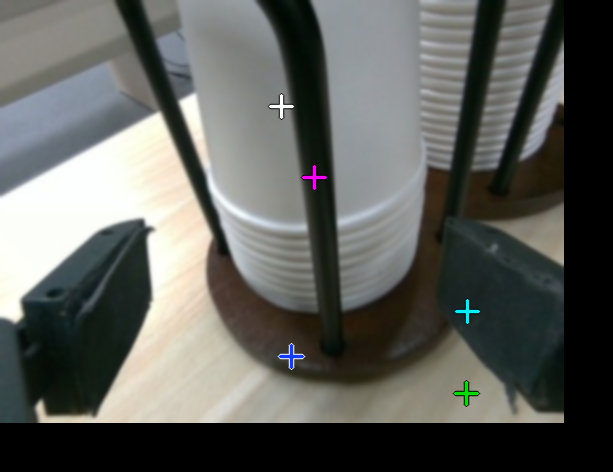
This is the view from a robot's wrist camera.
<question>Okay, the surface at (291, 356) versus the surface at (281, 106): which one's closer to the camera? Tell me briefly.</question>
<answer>The surface at (281, 106).</answer>
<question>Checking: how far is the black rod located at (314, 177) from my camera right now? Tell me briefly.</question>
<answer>It's about 0.072 metres away.</answer>
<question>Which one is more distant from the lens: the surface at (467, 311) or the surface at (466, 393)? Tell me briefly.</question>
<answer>Looks like the surface at (466, 393).</answer>
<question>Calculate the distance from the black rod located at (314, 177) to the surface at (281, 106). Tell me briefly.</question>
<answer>Looks like 0.022 metres.</answer>
